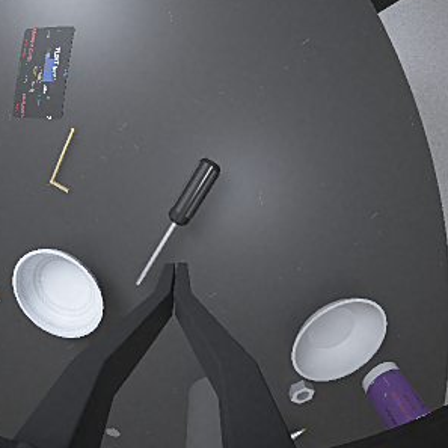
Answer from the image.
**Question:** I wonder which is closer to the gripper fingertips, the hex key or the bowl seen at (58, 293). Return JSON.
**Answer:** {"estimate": "hex key"}

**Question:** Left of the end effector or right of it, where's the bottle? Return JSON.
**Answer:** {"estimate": "right"}

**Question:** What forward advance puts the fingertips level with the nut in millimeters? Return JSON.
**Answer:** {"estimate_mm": 116}

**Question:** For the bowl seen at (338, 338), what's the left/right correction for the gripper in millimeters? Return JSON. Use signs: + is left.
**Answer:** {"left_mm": -165}

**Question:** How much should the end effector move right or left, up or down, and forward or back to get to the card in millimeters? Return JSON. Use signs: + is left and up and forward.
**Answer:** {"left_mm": 128, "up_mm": 128, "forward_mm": 120}

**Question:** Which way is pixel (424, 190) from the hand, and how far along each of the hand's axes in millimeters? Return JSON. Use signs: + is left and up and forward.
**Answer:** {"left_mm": -244, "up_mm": 22, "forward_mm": 116}

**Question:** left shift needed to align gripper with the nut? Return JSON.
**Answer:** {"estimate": false}

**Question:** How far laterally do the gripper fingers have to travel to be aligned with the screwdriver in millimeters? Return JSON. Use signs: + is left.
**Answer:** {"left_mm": -3}

